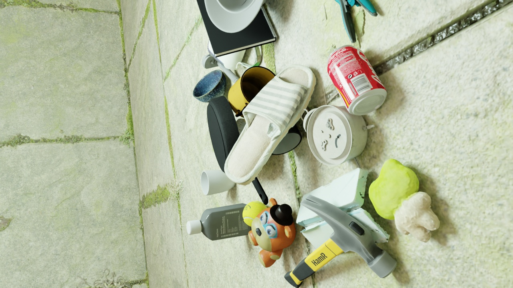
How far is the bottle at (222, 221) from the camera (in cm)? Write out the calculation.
Edges: (186, 229), (243, 220)
True size ≈ 15.7 cm
Apparent size = √((243 - 186)² + (229 - 220)²) = 58 px
Focal length ≈ 370 px
Distance from the camera = focal length · true size / apparent size = 370 · 15.7 / 58 = 100.2 cm
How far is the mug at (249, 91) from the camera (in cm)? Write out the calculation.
Edges: (268, 68), (232, 110)
True size ≈ 12.7 cm
Apparent size = √((268 - 232)² + (110 - 68)²) = 55 px
Distance from the camera = focal length · true size / apparent size = 370 · 12.7 / 55 = 85.4 cm
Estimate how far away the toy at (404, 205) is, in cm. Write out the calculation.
Edges: (377, 177), (439, 227)
True size ≈ 11.4 cm
Apparent size = √((439 - 377)² + (227 - 177)²) = 80 px
Distance from the camera = focal length · true size / apparent size = 370 · 11.4 / 80 = 52.7 cm
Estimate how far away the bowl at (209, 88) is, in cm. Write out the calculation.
Edges: (193, 95), (226, 78)
True size ≈ 11.3 cm
Apparent size = √((226 - 193)² + (95 - 78)²) = 37 px
Distance from the camera = focal length · true size / apparent size = 370 · 11.3 / 37 = 113.0 cm
